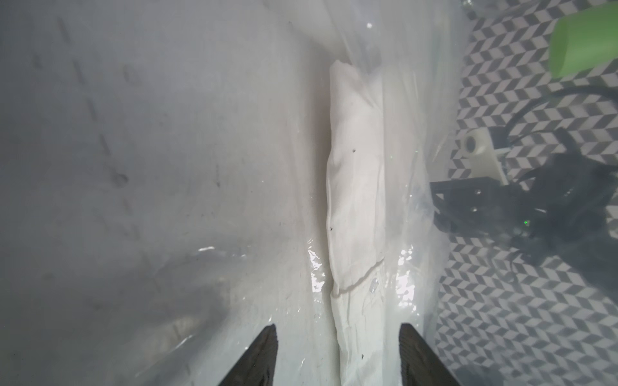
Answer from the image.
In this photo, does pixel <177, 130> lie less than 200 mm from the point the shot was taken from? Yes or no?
Yes
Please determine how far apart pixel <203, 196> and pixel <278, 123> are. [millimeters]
50 mm
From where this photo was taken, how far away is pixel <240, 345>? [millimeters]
105 mm
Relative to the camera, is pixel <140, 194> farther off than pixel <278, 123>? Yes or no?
No
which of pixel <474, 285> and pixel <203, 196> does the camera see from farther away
Pixel <474, 285>
